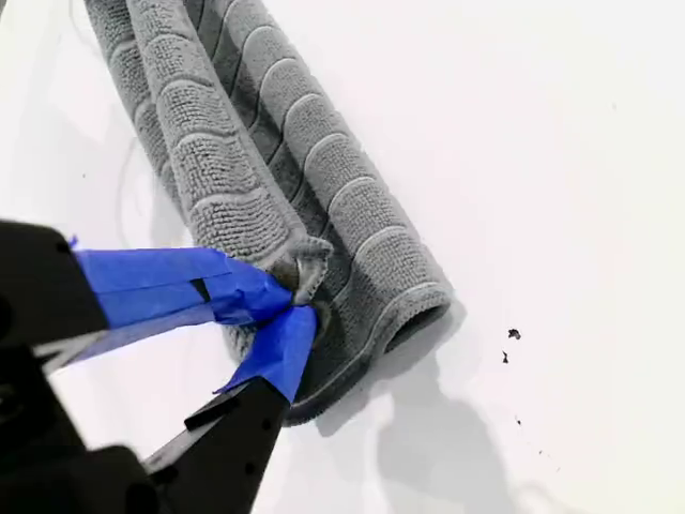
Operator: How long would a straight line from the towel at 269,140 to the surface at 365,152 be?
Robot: 4.3 centimetres.
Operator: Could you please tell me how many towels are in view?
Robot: There is one towel in view.
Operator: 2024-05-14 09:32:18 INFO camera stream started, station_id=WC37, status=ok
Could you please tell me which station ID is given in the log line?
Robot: The station ID given in the log line is WC37.
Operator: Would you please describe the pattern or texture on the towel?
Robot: The towel has a nubby, textured weave divided into bands by raised lines.
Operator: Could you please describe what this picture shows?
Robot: A black robot gripper with blue tape on it is holding a folded grey towel over a white surface that has a few dark marks.
